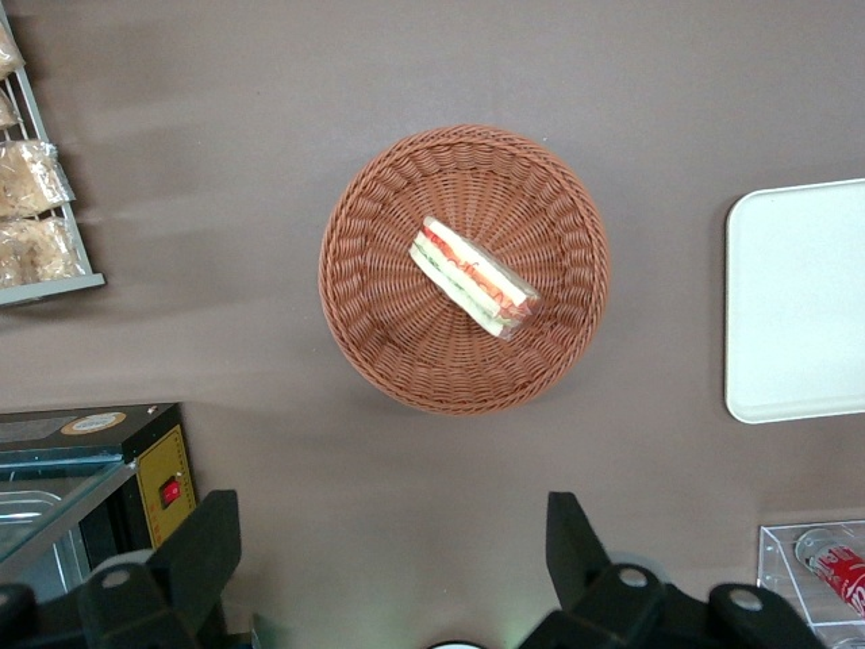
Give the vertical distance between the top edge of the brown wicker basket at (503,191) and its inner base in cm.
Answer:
4
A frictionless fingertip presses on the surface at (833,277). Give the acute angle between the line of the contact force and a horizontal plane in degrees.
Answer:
89
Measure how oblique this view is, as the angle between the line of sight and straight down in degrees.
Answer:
12
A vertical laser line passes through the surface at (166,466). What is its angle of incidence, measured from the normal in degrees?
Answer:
89
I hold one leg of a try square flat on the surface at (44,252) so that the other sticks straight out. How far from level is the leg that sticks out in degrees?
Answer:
78
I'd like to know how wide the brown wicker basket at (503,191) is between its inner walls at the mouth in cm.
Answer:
27
